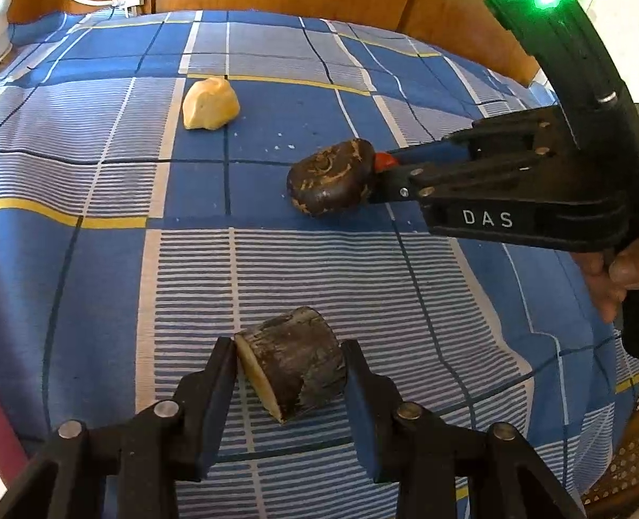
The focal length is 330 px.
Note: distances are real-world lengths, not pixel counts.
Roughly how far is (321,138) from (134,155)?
0.12m

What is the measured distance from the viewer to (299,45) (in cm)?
30.2

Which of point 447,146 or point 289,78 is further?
point 289,78

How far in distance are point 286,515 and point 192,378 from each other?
6.5 cm

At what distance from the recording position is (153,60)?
228 mm

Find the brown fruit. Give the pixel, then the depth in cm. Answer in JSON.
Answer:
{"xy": [331, 178], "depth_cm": 15.3}

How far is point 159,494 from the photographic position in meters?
0.04

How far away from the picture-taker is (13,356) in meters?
0.08

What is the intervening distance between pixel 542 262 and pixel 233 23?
15.92 inches

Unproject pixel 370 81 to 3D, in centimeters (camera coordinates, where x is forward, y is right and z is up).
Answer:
(29.1, 5.5, 17.8)

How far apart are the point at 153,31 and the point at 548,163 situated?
14.99 inches

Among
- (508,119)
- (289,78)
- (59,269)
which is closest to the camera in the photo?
(59,269)

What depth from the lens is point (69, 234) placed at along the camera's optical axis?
12.3 cm

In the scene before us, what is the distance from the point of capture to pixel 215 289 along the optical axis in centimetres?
13.7

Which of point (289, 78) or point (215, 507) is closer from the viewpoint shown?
point (215, 507)

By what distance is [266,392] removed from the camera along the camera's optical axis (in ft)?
0.33

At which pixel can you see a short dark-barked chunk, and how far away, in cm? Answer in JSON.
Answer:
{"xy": [297, 378], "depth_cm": 9.6}

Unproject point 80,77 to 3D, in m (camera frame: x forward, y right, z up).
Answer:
(0.191, -0.199, 0.158)

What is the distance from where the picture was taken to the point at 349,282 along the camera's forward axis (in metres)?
0.16
